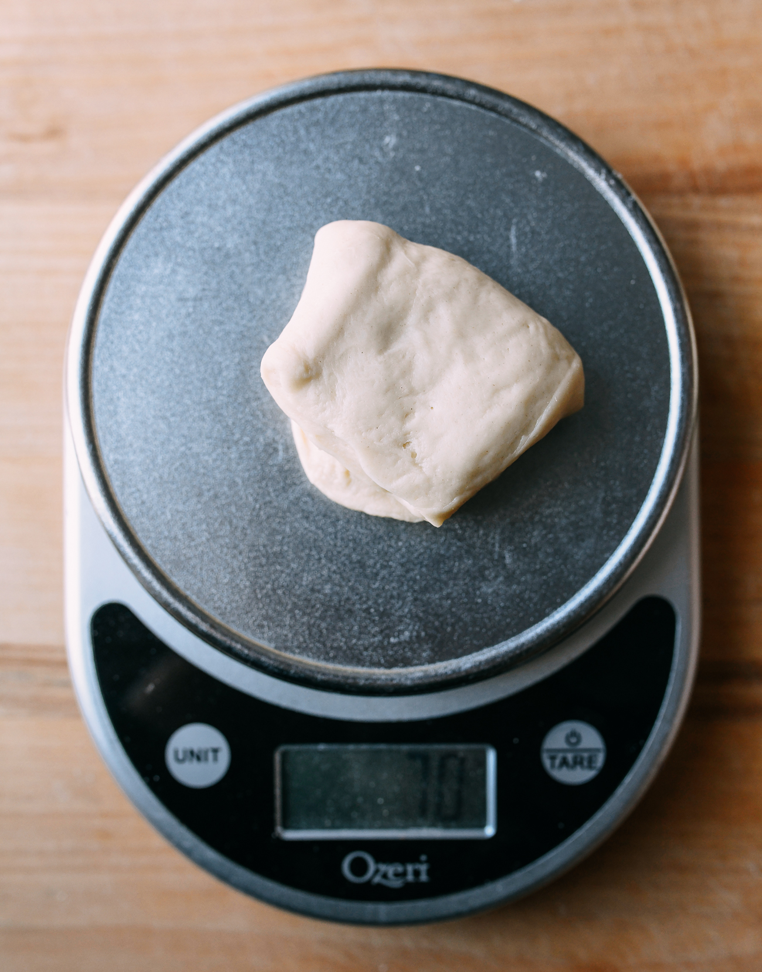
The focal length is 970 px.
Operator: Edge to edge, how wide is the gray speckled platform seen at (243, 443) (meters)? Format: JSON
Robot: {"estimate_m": 0.160}
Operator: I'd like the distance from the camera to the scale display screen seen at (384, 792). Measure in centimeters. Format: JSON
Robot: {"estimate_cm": 28.5}
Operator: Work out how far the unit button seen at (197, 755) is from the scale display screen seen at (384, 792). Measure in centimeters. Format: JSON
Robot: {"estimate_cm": 5.6}
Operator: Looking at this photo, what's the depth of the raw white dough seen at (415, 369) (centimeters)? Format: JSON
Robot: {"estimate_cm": 24.9}
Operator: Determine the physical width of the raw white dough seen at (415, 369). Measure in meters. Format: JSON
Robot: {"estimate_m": 0.070}
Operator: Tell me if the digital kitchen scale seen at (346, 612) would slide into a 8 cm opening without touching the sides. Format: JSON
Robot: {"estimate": false}
